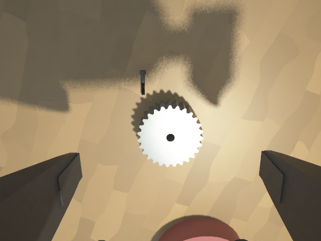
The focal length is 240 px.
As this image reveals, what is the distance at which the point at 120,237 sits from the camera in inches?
9.57

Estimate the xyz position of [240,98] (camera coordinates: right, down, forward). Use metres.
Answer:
(0.068, -0.018, 0.198)

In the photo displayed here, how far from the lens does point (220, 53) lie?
0.19 metres

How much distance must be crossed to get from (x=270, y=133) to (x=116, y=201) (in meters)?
0.16

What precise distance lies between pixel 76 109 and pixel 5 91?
5.7 cm

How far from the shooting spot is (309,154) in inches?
8.50

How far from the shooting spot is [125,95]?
0.20m

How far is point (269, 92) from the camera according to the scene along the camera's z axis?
197 millimetres

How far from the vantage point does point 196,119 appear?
0.593 feet

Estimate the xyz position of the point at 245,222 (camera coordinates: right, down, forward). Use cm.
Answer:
(8.7, 10.4, 24.0)

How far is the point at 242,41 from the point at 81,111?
0.467ft

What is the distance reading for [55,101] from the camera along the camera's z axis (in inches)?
7.78

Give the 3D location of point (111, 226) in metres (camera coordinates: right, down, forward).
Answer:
(-0.048, 0.106, 0.239)

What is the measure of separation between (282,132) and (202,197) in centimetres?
9.6

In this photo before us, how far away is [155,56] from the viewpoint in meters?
0.19

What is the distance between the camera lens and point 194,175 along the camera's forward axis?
221 mm
